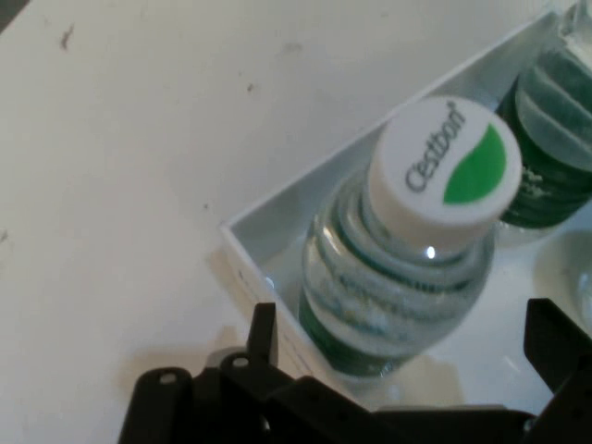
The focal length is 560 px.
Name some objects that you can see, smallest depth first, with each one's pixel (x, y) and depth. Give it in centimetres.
1. clear plastic water bottle: [397, 257]; 14.5 cm
2. clear plastic water bottle: [548, 109]; 22.0 cm
3. white tray: [484, 362]; 29.6 cm

